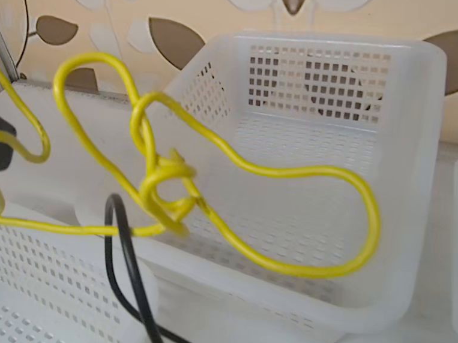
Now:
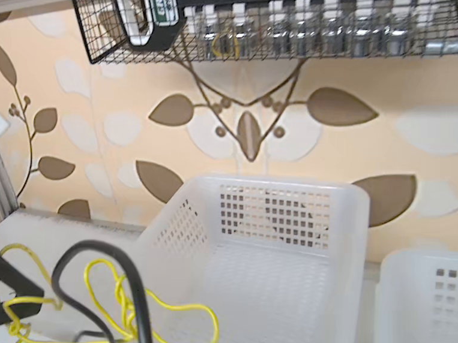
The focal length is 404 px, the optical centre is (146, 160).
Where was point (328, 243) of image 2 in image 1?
[379, 117]
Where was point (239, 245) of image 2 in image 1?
[269, 119]
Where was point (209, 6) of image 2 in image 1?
out of view
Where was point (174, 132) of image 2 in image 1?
out of view
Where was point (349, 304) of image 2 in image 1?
[420, 184]
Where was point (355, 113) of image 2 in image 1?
out of view
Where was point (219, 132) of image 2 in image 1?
out of view
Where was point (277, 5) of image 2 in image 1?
out of view
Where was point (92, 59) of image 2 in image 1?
out of view
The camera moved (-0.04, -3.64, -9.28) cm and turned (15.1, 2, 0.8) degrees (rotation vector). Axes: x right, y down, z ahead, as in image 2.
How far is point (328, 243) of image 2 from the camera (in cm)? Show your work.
In image 1: (379, 117)
Lens distortion: small, but non-square pixels can throw off triangulation
Depth by eye ~ 58.2 cm
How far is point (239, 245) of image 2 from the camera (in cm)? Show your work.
In image 1: (269, 119)
Lens distortion: small, but non-square pixels can throw off triangulation
Depth by eye ~ 64.8 cm
